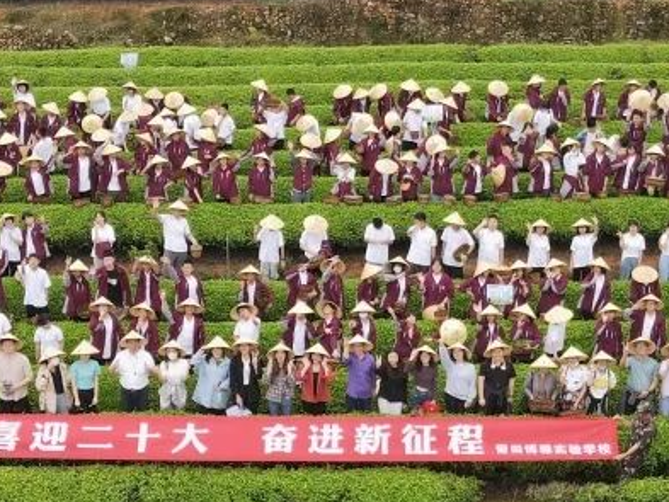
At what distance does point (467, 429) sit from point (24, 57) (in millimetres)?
14832

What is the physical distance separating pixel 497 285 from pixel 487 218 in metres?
1.20

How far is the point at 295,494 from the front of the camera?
12.2m

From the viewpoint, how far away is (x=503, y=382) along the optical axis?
13.3 m

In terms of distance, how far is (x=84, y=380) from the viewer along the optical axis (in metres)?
13.3

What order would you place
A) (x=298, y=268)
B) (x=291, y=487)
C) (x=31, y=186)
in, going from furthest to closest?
(x=31, y=186) > (x=298, y=268) > (x=291, y=487)

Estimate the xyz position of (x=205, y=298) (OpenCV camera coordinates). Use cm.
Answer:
(-158, 58, 1581)

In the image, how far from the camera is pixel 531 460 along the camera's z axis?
1262 centimetres

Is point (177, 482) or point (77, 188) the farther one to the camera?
point (77, 188)

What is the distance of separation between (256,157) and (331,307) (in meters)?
4.10

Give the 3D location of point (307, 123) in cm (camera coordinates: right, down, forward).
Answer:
(-40, -187, 1885)

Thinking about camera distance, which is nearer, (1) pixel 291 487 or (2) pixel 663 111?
(1) pixel 291 487

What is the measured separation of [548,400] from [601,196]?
18.3ft

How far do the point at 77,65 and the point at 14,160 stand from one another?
20.7 ft

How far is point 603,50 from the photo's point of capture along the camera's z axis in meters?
24.7

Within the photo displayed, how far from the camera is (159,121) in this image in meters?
18.1

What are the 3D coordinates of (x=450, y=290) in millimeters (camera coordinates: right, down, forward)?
(1302, 437, 14677)

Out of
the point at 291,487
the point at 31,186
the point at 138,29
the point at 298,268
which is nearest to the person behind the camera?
the point at 291,487

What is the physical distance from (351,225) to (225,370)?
4602 mm

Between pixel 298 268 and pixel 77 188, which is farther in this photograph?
pixel 77 188

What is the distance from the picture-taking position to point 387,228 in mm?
15603

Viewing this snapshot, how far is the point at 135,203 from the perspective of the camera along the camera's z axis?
18120 millimetres

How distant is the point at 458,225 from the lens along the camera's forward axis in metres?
15.2
